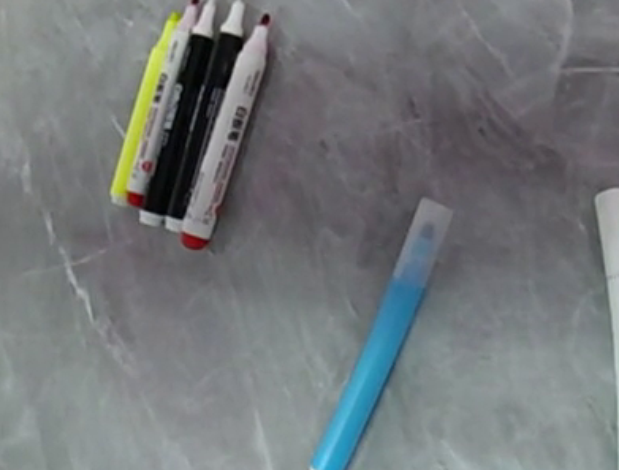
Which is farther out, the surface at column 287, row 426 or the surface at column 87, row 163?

the surface at column 87, row 163

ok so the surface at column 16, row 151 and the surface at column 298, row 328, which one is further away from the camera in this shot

the surface at column 16, row 151

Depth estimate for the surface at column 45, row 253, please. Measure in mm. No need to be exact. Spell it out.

four hundred fifty-seven millimetres

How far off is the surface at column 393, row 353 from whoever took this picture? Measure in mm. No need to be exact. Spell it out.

two hundred eighty-one millimetres

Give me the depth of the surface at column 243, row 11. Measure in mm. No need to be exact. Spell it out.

three hundred sixty millimetres

